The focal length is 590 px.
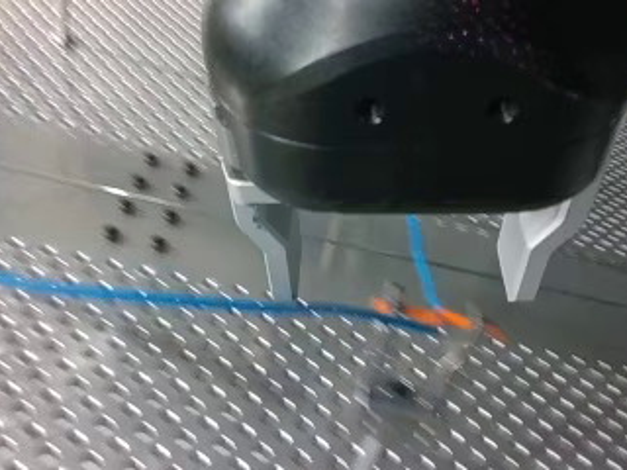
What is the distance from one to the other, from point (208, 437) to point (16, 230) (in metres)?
0.195

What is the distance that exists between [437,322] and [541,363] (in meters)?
0.077

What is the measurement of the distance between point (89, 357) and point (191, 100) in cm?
29.5

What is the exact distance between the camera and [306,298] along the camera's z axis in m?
0.405

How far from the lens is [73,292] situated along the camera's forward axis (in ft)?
1.208

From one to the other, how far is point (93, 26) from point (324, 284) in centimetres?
39.3

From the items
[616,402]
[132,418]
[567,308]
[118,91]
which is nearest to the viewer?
[132,418]

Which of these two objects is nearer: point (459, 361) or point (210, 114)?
point (459, 361)

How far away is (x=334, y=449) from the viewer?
1.049 ft

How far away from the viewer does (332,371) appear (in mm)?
361

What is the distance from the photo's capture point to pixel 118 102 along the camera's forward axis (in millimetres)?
534

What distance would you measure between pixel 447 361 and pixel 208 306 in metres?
0.160

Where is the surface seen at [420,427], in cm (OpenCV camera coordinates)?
(6.2, 11.3, 34.2)

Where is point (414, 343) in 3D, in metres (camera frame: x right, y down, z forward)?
(0.068, 0.073, 0.393)

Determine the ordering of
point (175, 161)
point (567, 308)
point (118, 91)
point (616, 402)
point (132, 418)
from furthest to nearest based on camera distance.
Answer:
point (118, 91)
point (175, 161)
point (567, 308)
point (616, 402)
point (132, 418)

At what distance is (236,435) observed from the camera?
1.034 ft

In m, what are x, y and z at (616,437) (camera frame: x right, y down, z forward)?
(0.192, 0.129, 0.363)

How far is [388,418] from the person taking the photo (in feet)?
1.127

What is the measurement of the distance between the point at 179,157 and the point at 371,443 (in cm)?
28.1

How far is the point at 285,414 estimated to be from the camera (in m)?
0.331

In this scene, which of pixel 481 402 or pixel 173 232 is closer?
pixel 481 402

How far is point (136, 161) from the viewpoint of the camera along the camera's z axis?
0.479 m

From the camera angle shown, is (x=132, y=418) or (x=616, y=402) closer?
(x=132, y=418)
